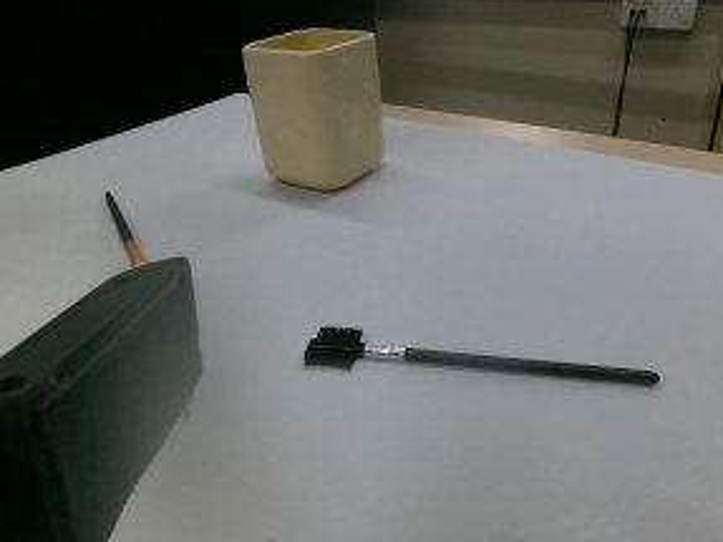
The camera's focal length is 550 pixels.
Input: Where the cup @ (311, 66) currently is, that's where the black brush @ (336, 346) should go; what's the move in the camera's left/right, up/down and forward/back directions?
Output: 3.3 cm to the left, 17.2 cm up, 10.9 cm forward
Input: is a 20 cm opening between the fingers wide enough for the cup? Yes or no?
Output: yes
